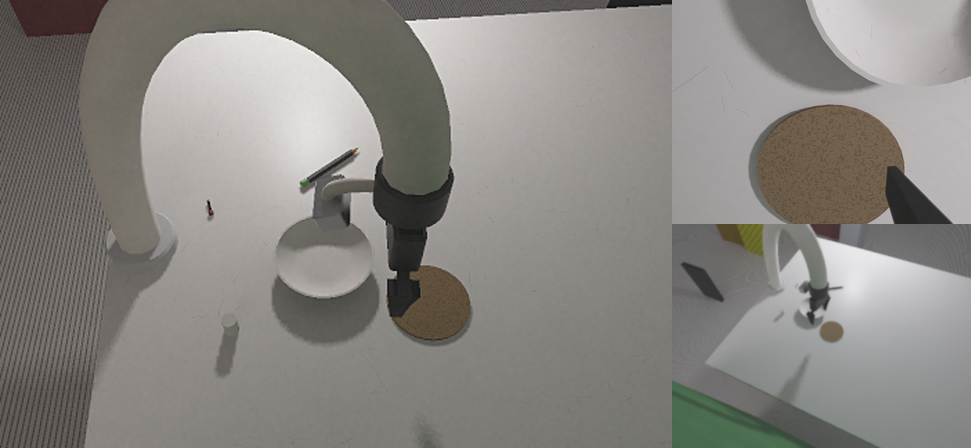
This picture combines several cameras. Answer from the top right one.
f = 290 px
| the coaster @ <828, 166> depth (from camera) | 20.4 cm |
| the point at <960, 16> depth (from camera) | 16.6 cm |
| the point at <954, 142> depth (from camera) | 20.1 cm |
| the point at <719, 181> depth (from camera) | 21.3 cm |
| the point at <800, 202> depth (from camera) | 21.5 cm |
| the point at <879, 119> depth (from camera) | 19.5 cm |
